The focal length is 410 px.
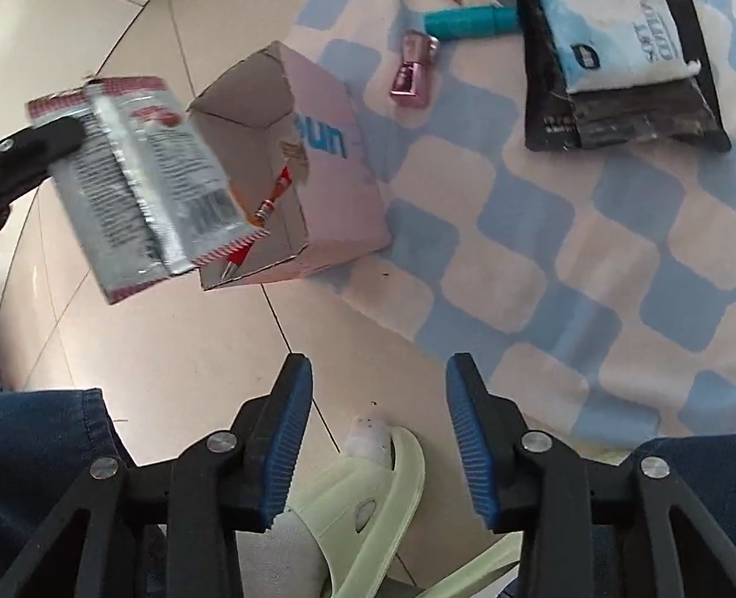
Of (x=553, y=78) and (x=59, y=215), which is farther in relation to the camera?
(x=59, y=215)

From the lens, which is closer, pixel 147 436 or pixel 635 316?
pixel 635 316

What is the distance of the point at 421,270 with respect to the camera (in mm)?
260

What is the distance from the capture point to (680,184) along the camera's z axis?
18.2 centimetres

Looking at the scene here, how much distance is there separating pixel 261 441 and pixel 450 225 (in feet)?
0.663

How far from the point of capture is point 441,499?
0.269m

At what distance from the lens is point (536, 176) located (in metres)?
0.222

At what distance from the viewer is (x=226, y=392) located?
1.181 feet

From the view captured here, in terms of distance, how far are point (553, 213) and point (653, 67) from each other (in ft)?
0.400

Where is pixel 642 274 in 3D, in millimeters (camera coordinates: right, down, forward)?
(161, -11, 200)

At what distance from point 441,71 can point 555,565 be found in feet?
0.891

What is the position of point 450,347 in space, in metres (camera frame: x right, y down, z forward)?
(0.053, 0.031, 0.256)

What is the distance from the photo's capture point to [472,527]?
0.862 feet

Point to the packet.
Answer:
(143, 184)

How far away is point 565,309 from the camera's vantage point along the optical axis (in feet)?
0.730

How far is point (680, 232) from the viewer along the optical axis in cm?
18.6

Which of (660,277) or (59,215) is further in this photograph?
(59,215)

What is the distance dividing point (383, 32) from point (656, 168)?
0.208m

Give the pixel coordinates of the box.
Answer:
(320, 177)
